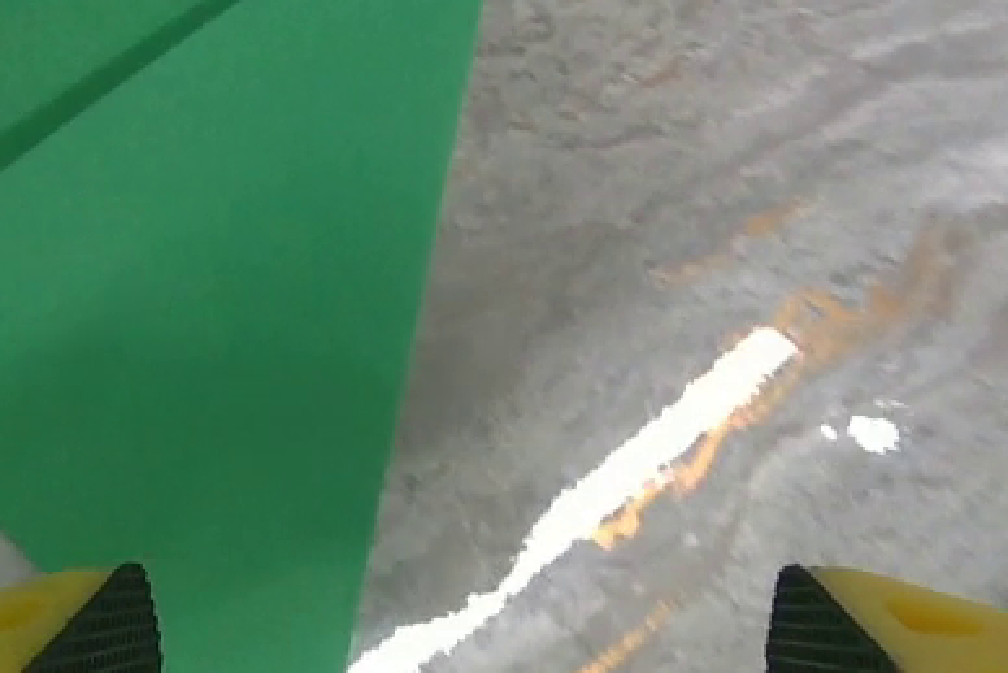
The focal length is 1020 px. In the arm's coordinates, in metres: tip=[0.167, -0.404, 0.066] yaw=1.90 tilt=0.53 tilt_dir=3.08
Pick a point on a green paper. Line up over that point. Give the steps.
Green paper: pixel (144, 344)
Spot straight below the gripper: (395, 518)
Error right in the picture ≈ -0.031 m
Error up in the picture ≈ 0.024 m
Picture right, in the arm's axes = (cos(yaw), sin(yaw)) = (cos(1.90), sin(1.90)) = (-0.323, 0.946)
Picture up, in the arm's axes = (-sin(yaw), cos(yaw)) = (-0.946, -0.323)
Move = error right × picture right + error up × picture up = -0.031 × (-0.323, 0.946) + 0.024 × (-0.946, -0.323) = (-0.013, -0.037) m
Target = tip + move = (0.167, -0.404) + (-0.013, -0.037) = (0.154, -0.441) m
Distance to move = √((-0.013)² + (-0.037)²) = 0.039 m
Lined up to begin with (within 0.02 m)? 0.039 ≥ 0.02, so no
